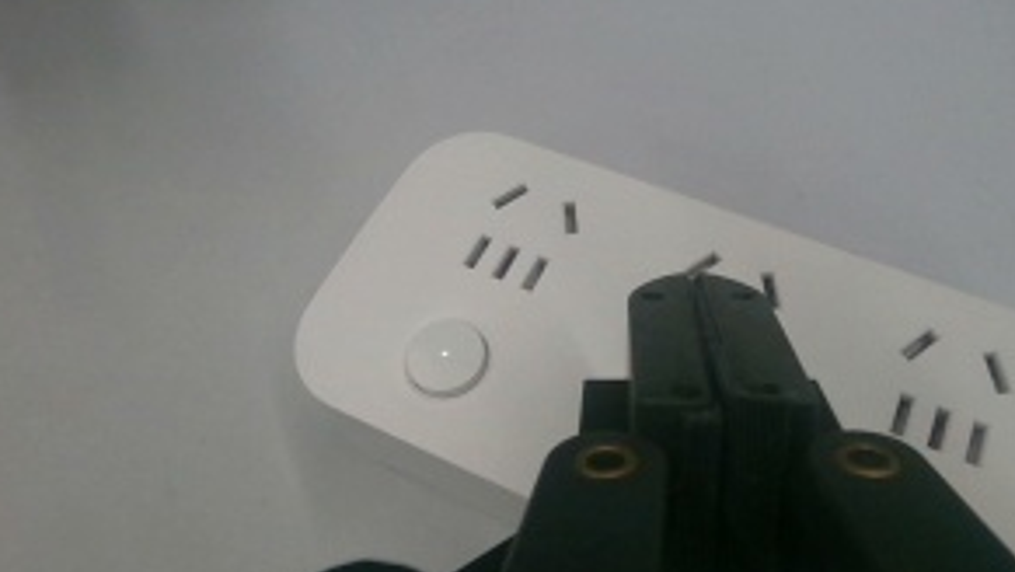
For the round white button, the width is 1.5 centimetres.
